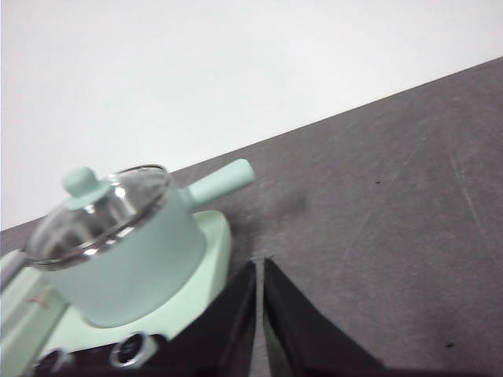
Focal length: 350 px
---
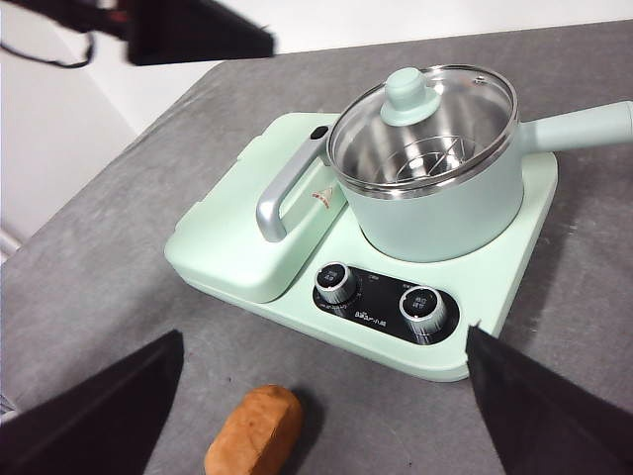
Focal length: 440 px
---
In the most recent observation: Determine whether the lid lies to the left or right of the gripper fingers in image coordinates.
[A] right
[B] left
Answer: [A] right
